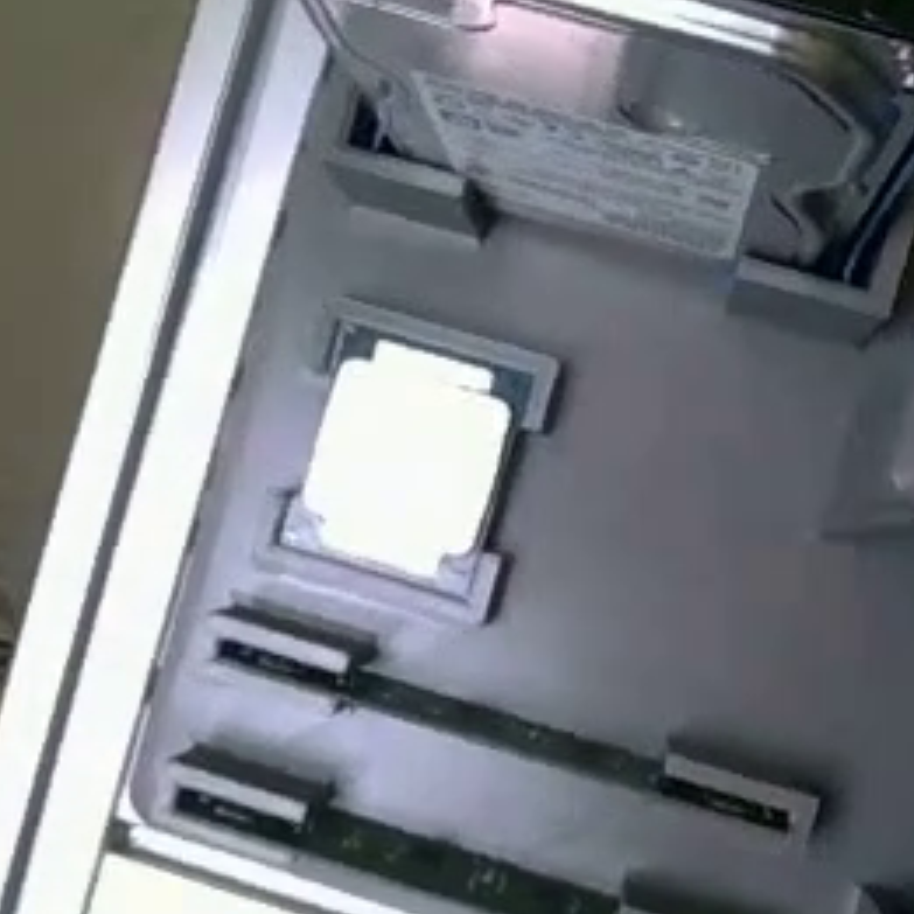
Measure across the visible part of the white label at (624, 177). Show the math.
True size ≈ 6.2 cm
Endpoints: (437, 131), (746, 208)
Size in pixels = √((746 − 437)² + (208 − 131)²) = 318 px
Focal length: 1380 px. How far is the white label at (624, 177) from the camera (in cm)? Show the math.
Depth = focal length × true size / size in pixels = 1380 × 6.2 / 318 = 26.9 cm
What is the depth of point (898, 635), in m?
0.321
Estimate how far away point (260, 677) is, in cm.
31.1
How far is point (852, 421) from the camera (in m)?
0.320
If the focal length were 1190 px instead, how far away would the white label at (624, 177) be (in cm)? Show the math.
Depth = focal length × true size / size in pixels = 1190 × 6.2 / 318 = 23.2 cm
